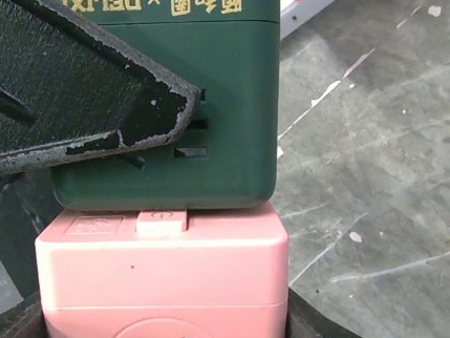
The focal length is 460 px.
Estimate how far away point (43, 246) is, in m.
0.10
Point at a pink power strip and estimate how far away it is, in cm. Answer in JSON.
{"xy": [164, 280], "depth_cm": 10.3}
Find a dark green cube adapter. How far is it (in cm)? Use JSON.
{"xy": [201, 25], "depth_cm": 9.7}
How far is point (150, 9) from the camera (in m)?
0.10
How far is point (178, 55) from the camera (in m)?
0.10
